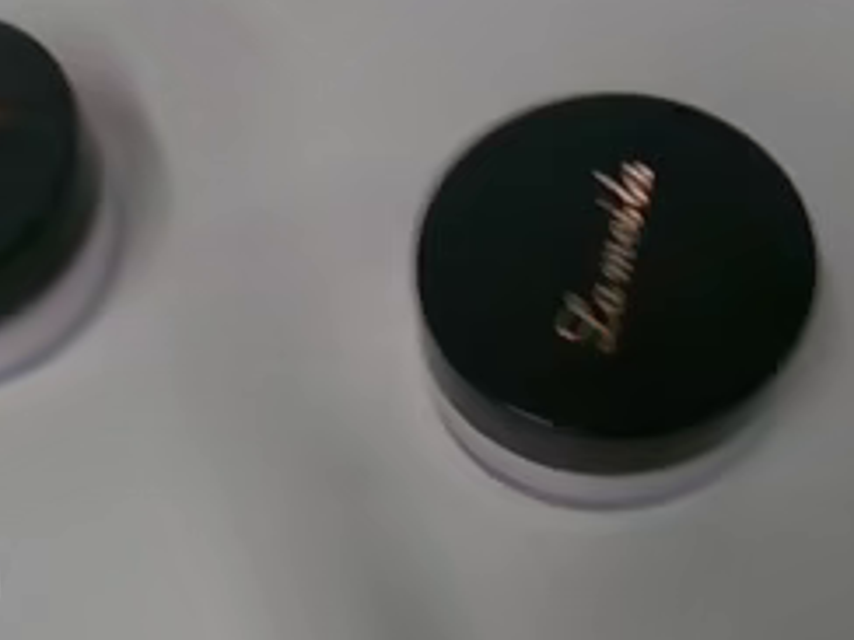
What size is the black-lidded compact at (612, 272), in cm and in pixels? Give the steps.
Physical size ≈ 5.6 cm
Opposite edges: (480, 463), (720, 119)
Size in pixels = √((720 - 480)² + (463 - 119)²) = 419 px
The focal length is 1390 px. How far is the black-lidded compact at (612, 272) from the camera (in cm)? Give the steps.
Distance from the camera = focal length · physical size / size in pixels = 1390 · 5.6 / 419 = 18.6 cm
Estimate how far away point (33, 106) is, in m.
0.202
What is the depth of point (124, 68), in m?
0.237
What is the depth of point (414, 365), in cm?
20.5
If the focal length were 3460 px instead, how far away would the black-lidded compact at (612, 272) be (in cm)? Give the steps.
Distance from the camera = focal length · physical size / size in pixels = 3460 · 5.6 / 419 = 46.2 cm
